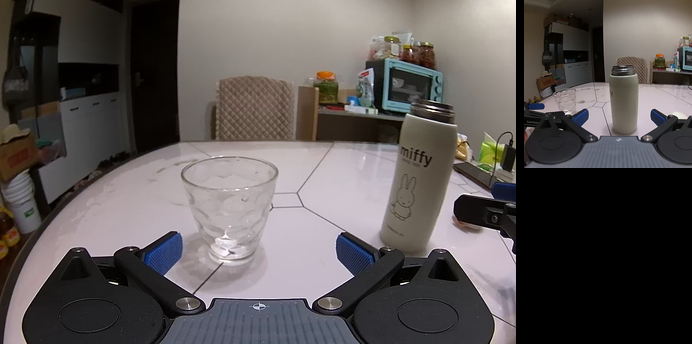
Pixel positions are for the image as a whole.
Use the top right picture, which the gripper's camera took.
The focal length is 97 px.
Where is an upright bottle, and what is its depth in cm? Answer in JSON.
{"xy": [624, 100], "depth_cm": 18.8}
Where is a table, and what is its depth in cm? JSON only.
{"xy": [664, 93], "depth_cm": 48.2}
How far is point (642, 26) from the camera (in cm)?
119.1
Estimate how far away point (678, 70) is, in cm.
94.7
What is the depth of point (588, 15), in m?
2.14
